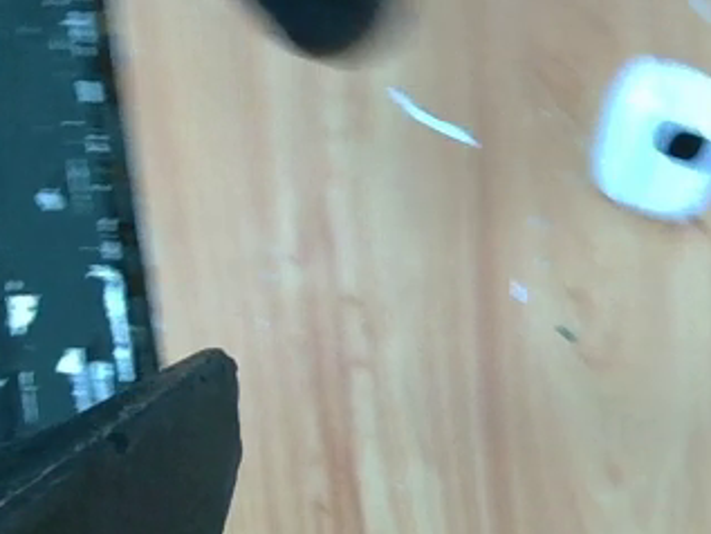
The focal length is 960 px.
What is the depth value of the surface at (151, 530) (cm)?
11.9 centimetres
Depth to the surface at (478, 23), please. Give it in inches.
13.7 inches
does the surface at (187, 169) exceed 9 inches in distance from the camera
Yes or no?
yes
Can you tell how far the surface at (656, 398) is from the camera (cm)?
36.5 centimetres
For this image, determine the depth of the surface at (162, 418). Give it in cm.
12.6 centimetres
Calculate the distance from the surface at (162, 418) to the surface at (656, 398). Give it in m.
0.280 metres
